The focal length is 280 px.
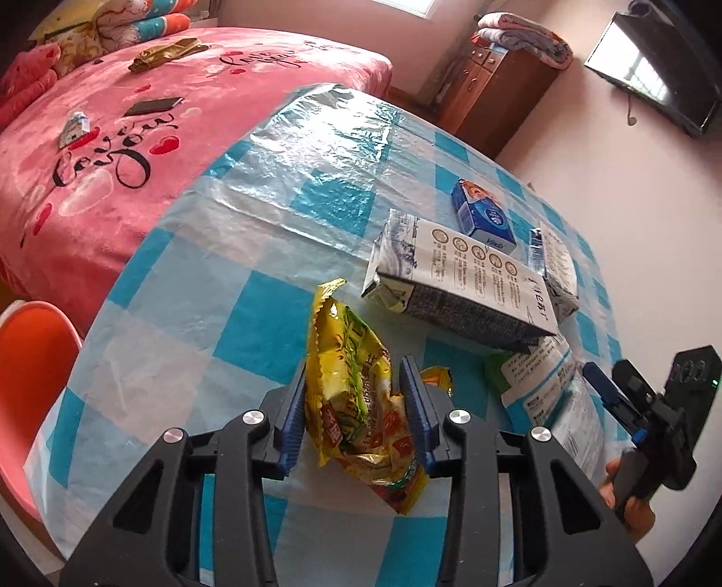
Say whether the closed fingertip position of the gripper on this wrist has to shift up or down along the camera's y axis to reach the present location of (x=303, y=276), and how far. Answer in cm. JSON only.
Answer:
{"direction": "up", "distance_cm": 4.6}

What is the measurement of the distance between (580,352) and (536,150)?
1.262 m

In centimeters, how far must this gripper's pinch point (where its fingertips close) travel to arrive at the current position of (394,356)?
3.4

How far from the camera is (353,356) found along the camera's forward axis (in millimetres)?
109

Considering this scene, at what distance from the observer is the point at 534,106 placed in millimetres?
1035

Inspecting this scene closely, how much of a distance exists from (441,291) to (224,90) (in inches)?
25.41

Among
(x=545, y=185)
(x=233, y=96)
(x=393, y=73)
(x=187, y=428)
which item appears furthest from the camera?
(x=393, y=73)

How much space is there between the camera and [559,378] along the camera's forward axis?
162 mm

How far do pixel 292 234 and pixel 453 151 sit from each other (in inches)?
11.50

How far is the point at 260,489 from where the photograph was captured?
0.054m

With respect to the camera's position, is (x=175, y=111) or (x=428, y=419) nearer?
(x=428, y=419)

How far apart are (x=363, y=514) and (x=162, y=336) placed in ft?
0.446

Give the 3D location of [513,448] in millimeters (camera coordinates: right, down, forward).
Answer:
(47, 46, 64)

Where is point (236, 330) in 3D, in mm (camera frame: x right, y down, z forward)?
(-62, 18, 132)

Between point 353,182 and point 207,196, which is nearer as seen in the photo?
point 207,196

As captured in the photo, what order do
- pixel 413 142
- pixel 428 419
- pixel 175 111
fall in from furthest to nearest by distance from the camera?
pixel 175 111 → pixel 413 142 → pixel 428 419

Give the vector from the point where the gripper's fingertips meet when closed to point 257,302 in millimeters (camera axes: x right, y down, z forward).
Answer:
(-54, -31, 13)

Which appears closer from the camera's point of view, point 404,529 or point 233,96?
point 404,529

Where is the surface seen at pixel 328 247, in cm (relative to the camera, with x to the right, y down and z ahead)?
(-1.8, -3.1, 17.7)

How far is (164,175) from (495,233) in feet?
1.321

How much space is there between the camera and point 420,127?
339 millimetres

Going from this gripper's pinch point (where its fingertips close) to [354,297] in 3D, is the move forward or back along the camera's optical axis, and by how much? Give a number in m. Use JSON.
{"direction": "forward", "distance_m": 0.036}

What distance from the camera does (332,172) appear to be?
21.6 cm

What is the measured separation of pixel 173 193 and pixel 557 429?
0.466 meters

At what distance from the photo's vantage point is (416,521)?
0.366 feet

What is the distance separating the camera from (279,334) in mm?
140

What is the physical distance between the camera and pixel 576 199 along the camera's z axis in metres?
0.730
